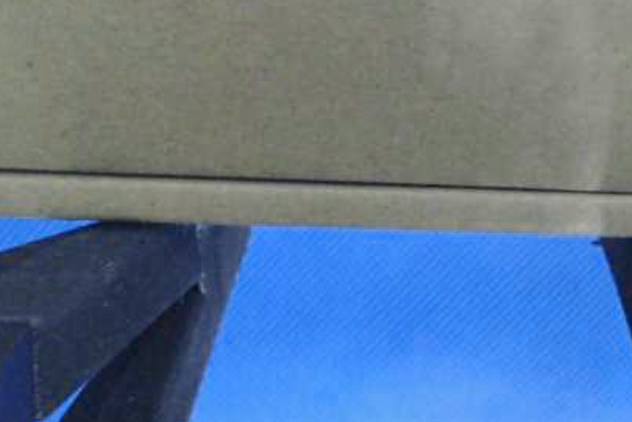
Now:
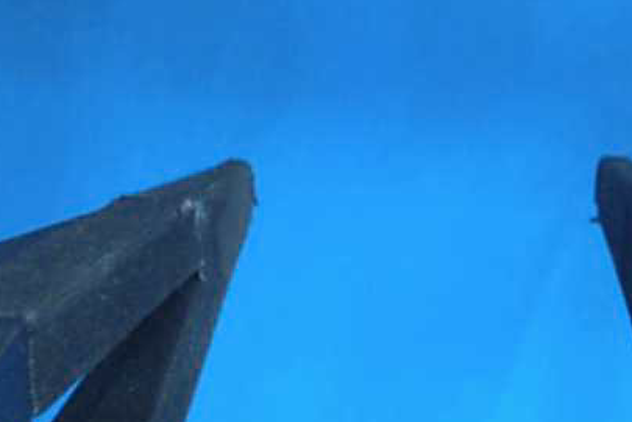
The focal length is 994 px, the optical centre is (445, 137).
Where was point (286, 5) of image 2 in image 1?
hidden
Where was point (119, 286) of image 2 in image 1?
on the gripper
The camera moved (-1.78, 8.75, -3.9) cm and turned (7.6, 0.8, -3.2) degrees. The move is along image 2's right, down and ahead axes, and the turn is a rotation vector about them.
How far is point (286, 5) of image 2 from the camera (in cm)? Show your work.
Match in image 1: hidden, so can't triangulate
Depth ≈ 23.1 cm
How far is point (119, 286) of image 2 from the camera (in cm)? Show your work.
Match in image 1: it moves with the camera, so can't triangulate
Depth ≈ 10.4 cm
